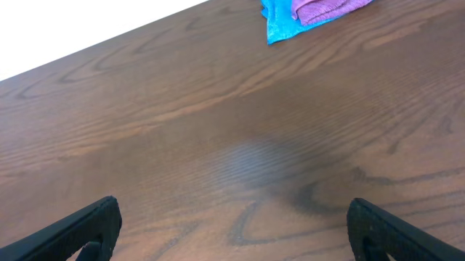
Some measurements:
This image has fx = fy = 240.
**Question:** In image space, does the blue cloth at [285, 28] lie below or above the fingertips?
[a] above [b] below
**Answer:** [a] above

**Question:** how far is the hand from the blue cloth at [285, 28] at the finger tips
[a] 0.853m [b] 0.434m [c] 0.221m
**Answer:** [b] 0.434m

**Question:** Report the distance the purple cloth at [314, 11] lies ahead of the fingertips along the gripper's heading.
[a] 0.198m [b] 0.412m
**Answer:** [b] 0.412m

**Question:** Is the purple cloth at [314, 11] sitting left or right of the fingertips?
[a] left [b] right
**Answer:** [b] right

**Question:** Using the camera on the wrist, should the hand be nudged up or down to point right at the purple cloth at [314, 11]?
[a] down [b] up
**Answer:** [b] up

